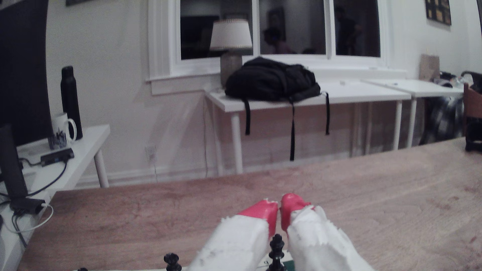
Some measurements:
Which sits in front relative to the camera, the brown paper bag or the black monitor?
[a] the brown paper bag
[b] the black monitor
[b]
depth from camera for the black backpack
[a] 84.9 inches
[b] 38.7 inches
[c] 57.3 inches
[c]
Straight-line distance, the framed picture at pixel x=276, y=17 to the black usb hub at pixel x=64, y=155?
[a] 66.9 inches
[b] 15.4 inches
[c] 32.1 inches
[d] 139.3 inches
[a]
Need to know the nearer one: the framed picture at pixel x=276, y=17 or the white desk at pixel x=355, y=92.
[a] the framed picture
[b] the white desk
[b]
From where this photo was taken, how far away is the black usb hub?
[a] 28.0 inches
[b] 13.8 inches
[a]
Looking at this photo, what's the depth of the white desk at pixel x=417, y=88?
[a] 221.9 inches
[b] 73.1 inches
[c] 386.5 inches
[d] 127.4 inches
[b]
